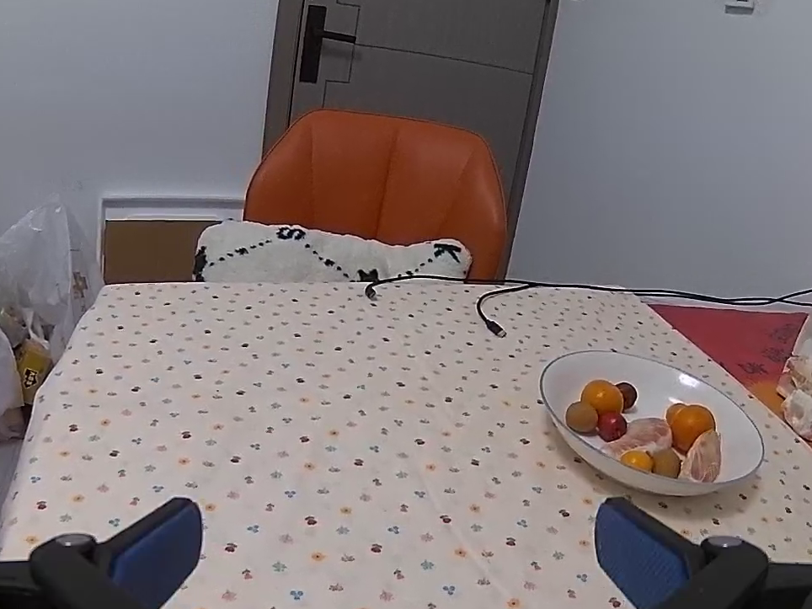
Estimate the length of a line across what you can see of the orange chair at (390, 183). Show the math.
Actual size ≈ 46.4 cm
Edge pixels: (267, 151), (509, 214)
Size in pixels = sqrt((509 - 267)^2 + (214 - 151)^2) = 250 px
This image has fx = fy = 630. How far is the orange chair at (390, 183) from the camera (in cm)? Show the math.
Depth = focal length * actual size / size in pixels = 630 * 46.4 / 250 = 116.9 cm
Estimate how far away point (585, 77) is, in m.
1.720
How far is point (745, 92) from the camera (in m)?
1.158
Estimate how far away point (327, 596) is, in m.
0.339
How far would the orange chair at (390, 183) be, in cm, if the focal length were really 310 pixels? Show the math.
Depth = focal length * actual size / size in pixels = 310 * 46.4 / 250 = 57.5 cm
